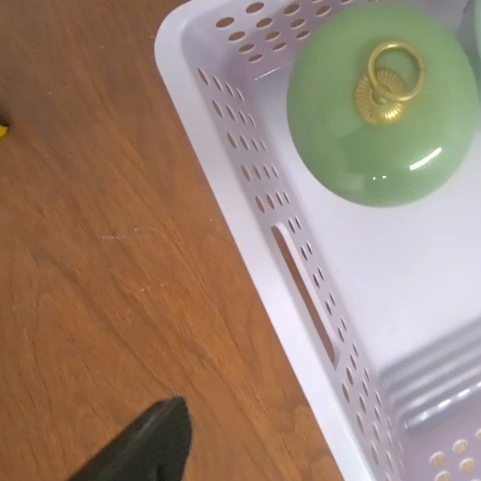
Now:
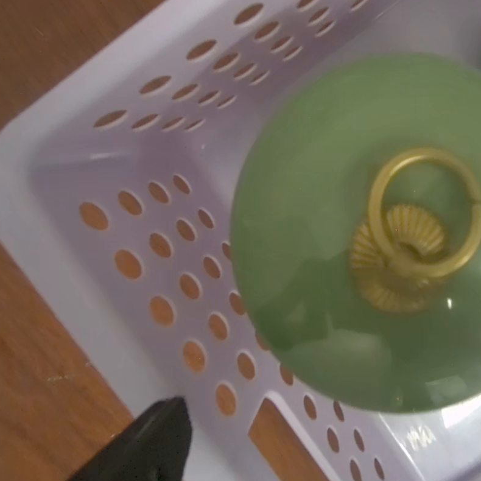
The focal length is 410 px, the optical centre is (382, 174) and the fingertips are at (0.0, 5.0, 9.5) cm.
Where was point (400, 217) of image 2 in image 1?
[383, 75]
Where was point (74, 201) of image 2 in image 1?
[196, 65]
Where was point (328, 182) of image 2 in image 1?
[346, 56]
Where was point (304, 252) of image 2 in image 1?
[331, 91]
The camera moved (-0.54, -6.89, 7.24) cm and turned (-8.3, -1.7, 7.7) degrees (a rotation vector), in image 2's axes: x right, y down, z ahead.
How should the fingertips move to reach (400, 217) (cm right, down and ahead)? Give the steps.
Match in image 1: (383, 75)
Lens distortion: small
Corrected for the turn = (383, 75) rotated by (8.3, 1.7, -7.7) degrees = (377, 10)
Disparity in y = 10 - 217 = -207 px
Pixels from centre = 10 - 174 = -164 px
Depth = (focal length × move down - pixels from centre × move ahead) / disparity = (410 × (-6.89) - (-164) × 7.24) / (-207) = (-2824.9 - (-1187.36)) / (-207) = -1637.54 / (-207) = 7.9 cm
Right of the camera = (x - centre x) × depth / focal length = (400 - 382) × 7.9 / 410 = 0.3 cm
Down from the camera = (y - centre y) × depth / focal length = (217 - 174) × 7.9 / 410 = 0.8 cm
Offset = (right, down, depth) - fingertips = (0.3, 0.8, 7.9) - (0.0, 5.0, 9.5) = (0.3, -4.2, -1.6) cm
Would closing now pinch that exact spot? no
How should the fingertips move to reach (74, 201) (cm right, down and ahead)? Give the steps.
Match in image 1: (196, 65)
Lens distortion: small, but non-square pixels can throw off triangulation
Depth by eye ≈ 10.9 cm
Right of the camera = (x - centre x) × depth / focal length = (74 - 382) × 10.9 / 410 = -8.2 cm
Down from the camera = (y - centre y) × depth / focal length = (201 - 174) × 10.9 / 410 = 0.7 cm
Offset = (right, down, depth) - fingertips = (-8.2, 0.7, 10.9) - (0.0, 5.0, 9.5) = (-8.2, -4.3, 1.4) cm
Would closing now pinch that exact spot? no
